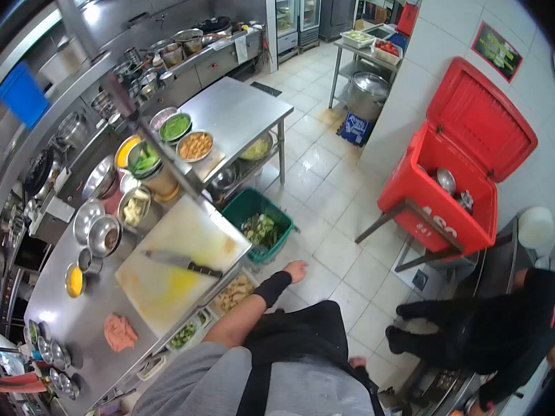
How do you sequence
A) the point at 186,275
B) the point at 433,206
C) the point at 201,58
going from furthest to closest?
the point at 201,58 > the point at 433,206 > the point at 186,275

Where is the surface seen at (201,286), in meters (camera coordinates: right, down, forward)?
(-0.272, 0.280, 0.693)

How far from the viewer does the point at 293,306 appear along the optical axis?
1420 mm

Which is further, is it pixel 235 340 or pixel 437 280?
pixel 437 280

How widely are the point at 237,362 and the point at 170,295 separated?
56.1 centimetres

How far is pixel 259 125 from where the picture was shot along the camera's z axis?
1020 mm

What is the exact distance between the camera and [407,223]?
1.082 m

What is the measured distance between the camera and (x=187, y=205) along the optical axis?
0.811m

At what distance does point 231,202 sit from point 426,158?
1.331m

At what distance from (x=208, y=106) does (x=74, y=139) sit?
5.270 feet

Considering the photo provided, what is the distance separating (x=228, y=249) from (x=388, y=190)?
87.1 centimetres

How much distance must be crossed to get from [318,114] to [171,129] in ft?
5.935

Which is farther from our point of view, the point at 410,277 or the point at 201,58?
the point at 201,58

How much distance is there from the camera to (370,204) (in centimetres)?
180.8

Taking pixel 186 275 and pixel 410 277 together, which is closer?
pixel 186 275

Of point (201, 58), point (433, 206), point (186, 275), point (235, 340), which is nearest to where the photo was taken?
point (235, 340)

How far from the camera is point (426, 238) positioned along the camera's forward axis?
105.0 cm

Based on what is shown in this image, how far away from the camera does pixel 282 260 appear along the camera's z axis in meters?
1.548

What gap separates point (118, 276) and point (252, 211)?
3.209 feet

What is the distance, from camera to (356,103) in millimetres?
1630

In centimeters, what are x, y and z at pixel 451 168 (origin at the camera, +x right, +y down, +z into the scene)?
(111.9, -26.3, 101.5)

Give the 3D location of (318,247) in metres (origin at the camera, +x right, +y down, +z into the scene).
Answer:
(0.323, 0.307, 1.626)

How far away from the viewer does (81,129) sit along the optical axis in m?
1.364
